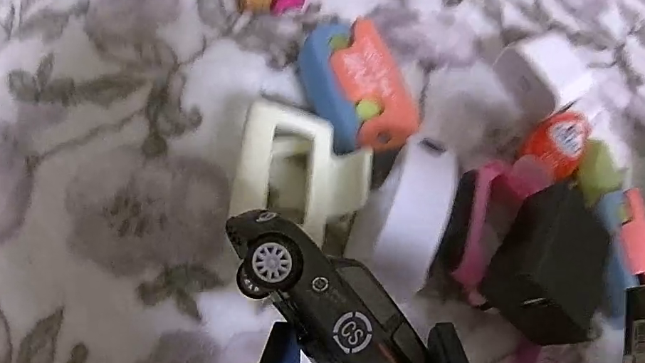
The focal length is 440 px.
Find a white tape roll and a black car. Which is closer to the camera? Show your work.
White tape roll: at (398, 227), depth ≈ 13.3 cm
Black car: at (366, 352), depth ≈ 10.1 cm
Depths: 10.1 < 13.3
Closer to the camera: black car
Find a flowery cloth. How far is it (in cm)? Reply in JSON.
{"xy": [26, 82], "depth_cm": 16.1}
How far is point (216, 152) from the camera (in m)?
0.173
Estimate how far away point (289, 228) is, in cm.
10.4
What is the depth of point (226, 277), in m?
0.159
